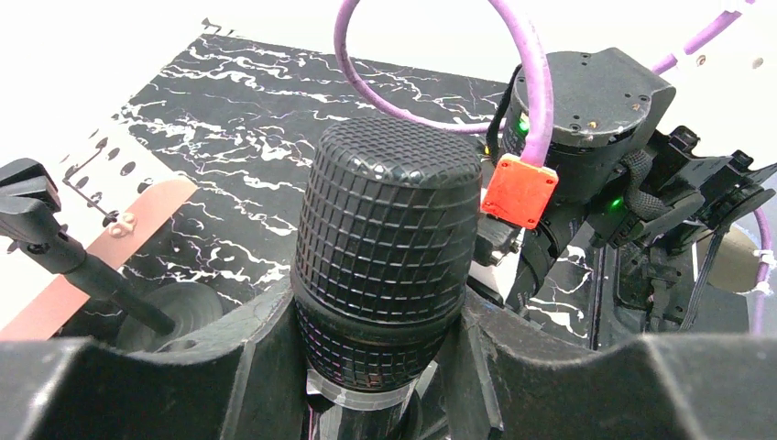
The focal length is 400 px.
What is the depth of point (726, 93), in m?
0.197
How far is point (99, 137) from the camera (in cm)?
45.7
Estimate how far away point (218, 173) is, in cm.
52.2
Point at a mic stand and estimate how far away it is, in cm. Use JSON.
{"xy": [30, 203], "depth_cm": 21.4}
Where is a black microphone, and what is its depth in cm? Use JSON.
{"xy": [392, 194], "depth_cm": 7.7}
